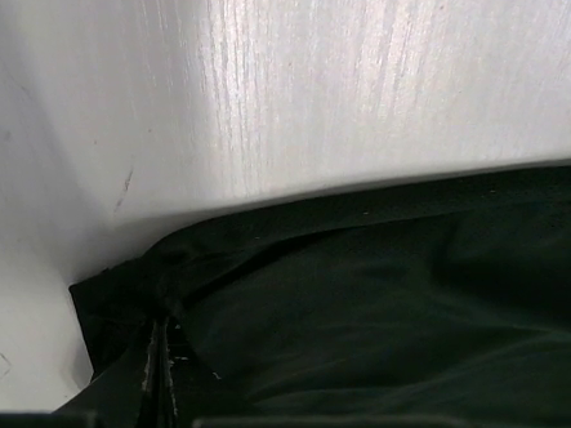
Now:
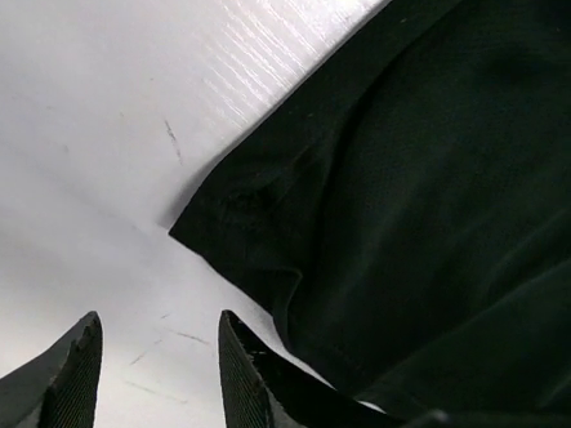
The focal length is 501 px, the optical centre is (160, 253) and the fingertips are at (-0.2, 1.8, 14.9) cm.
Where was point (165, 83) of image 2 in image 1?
[160, 141]
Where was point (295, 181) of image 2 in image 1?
[198, 264]
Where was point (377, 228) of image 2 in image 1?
[225, 326]
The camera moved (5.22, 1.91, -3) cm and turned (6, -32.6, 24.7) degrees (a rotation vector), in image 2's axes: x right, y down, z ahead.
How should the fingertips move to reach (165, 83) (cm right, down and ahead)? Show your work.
Match in image 1: (160, 141)
Lens distortion: small
Without the rotation = (160, 141) rotated by (-6, 32.6, -24.7) degrees = (420, 127)
Parallax in x = 420 - 165 = 255 px
Pixels from centre = 420 - 160 = 260 px
Depth = (focal length * move right - pixels from centre * move ahead) / parallax = (501 * 5.22 - 260 * (-3)) / 255 = (2615.22 - (-780)) / 255 = 3395.22 / 255 = 13.3 cm
Right of the camera = (x - centre x) * depth / focal length = (165 - 160) * 13.3 / 501 = 0.1 cm
Down from the camera = (y - centre y) * depth / focal length = (83 - 253) * 13.3 / 501 = -4.5 cm
Offset = (right, down, depth) - fingertips = (0.1, -4.5, 13.3) - (-0.2, 1.8, 14.9) = (0.3, -6.3, -1.6) cm
If I closed now, would that point be between the fingertips? no
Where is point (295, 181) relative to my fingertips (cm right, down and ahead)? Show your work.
Match in image 1: (198, 264)
Lens distortion: small
Without the rotation = (198, 264) rotated by (-6, 32.6, -24.7) degrees = (542, 232)
Parallax in x = 542 - 295 = 247 px
Pixels from centre = 542 - 160 = 382 px
Depth = (focal length * move right - pixels from centre * move ahead) / parallax = (501 * 5.22 - 382 * (-3)) / 247 = (2615.22 - (-1146)) / 247 = 3761.22 / 247 = 15.2 cm
Right of the camera = (x - centre x) * depth / focal length = (295 - 160) * 15.2 / 501 = 4.1 cm
Down from the camera = (y - centre y) * depth / focal length = (181 - 253) * 15.2 / 501 = -2.2 cm
Offset = (right, down, depth) - fingertips = (4.1, -2.2, 15.2) - (-0.2, 1.8, 14.9) = (4.3, -4.0, 0.3) cm
If I closed now, would that point be between the fingertips? no
